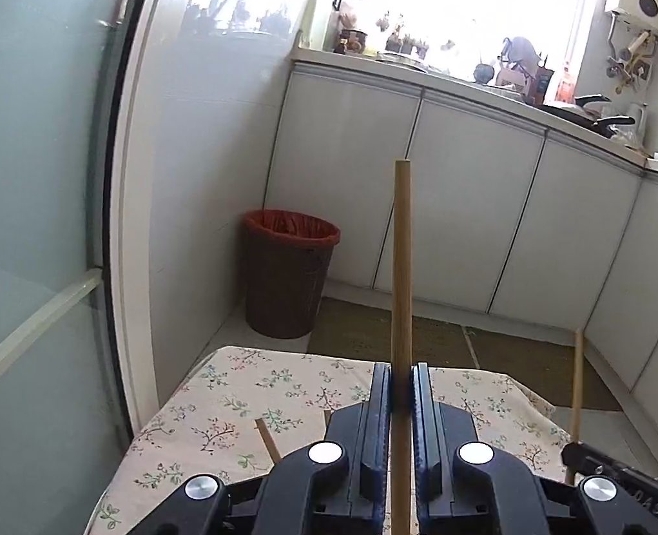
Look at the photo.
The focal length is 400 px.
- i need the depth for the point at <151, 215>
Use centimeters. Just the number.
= 57.9
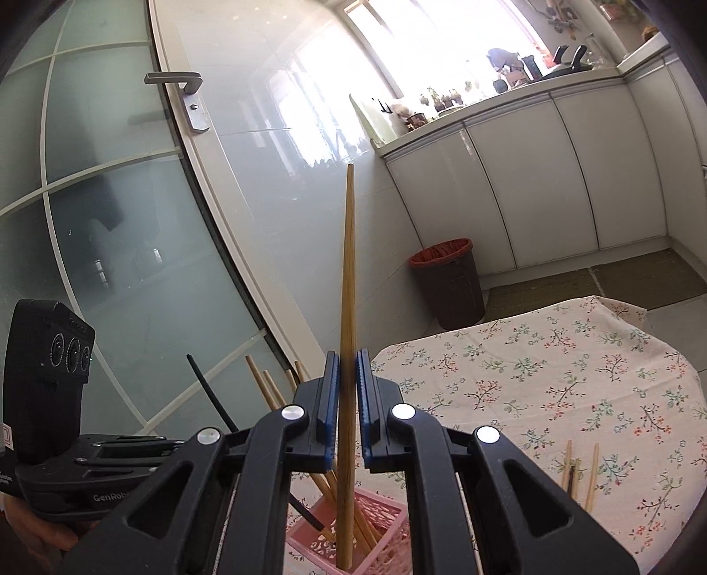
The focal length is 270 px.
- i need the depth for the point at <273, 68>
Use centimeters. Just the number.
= 70.0
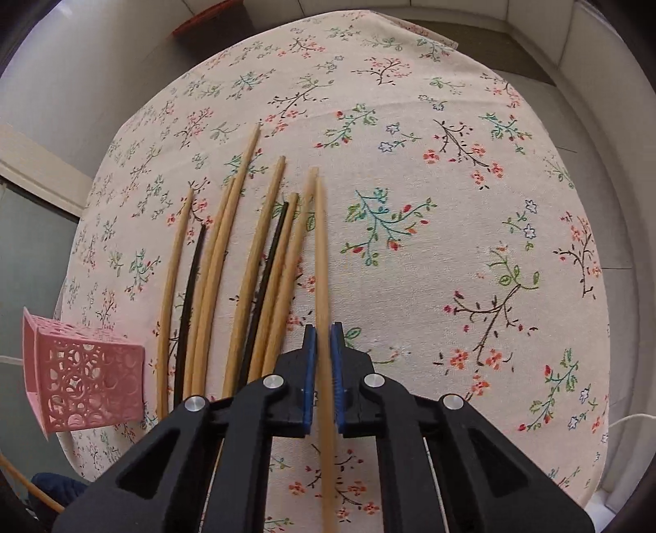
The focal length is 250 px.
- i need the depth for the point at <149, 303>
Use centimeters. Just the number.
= 16.9
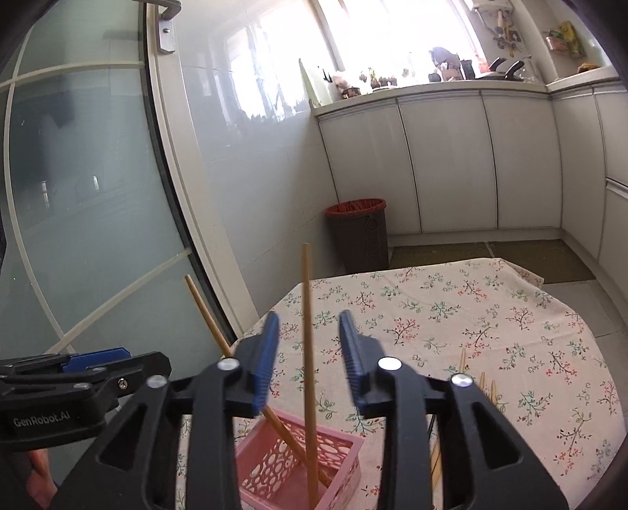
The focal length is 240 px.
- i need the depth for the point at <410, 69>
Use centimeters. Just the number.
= 114.7
